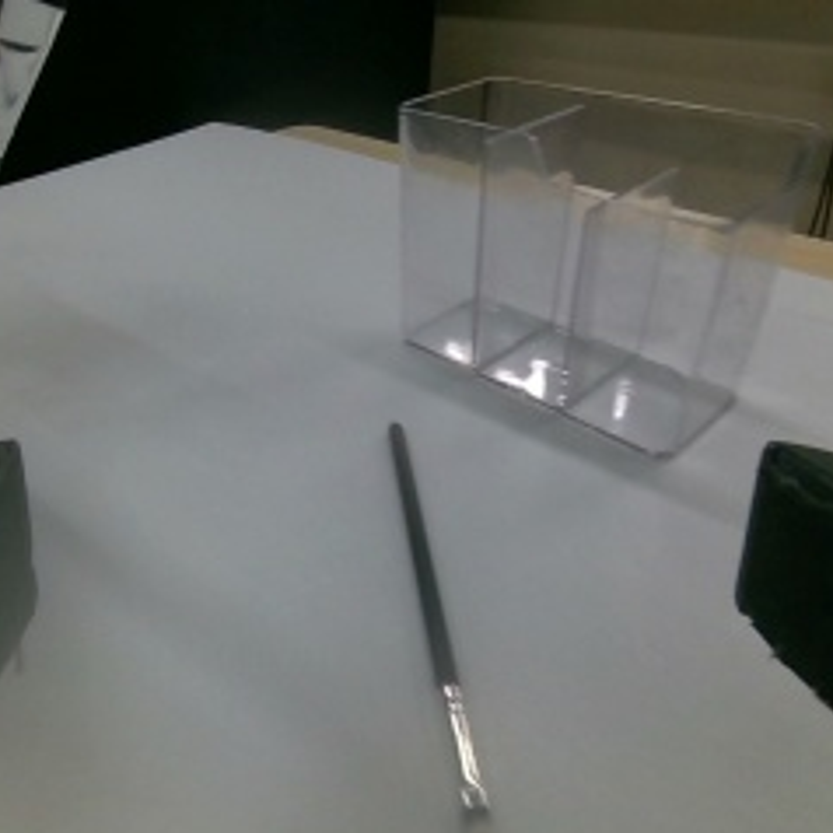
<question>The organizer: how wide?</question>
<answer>I'd estimate 0.130 m.</answer>
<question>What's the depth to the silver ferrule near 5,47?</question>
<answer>Its depth is about 0.197 m.</answer>
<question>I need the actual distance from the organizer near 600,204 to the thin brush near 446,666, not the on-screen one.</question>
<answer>Roughly 0.144 m.</answer>
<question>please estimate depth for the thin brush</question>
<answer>Looks like 0.197 m.</answer>
